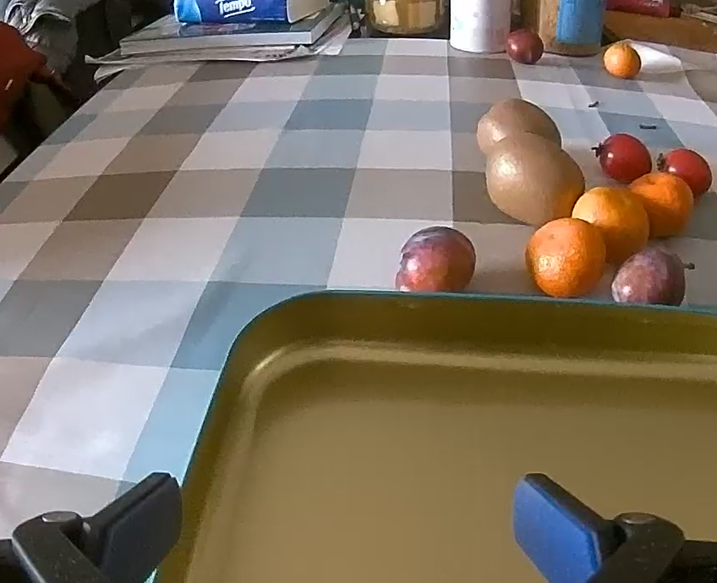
Say the depth of the brown kiwis near x=533, y=178. Estimated at 0.337 metres.
The spot at pixel x=632, y=67 and the purple plum near x=436, y=261: which of them is farther from the lens? The spot at pixel x=632, y=67, it's more distant.
Range to the spot at pixel x=395, y=446? I'd estimate 0.239 metres.
